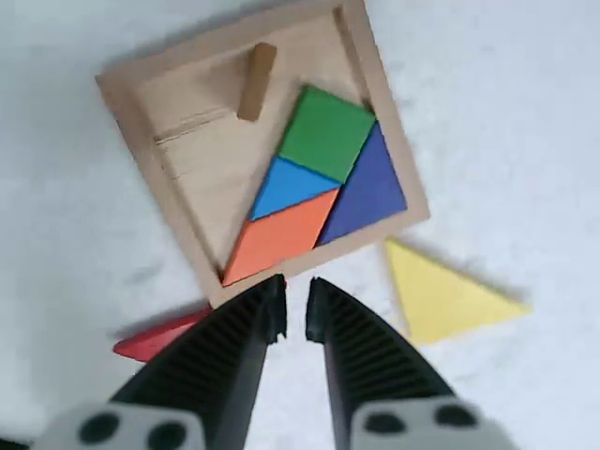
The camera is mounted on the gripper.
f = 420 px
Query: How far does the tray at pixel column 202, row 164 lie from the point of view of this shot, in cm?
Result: 20.0 centimeters
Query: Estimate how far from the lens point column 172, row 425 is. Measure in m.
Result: 0.073 meters
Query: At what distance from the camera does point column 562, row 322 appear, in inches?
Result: 10.3 inches
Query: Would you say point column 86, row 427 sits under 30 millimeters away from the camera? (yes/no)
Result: no
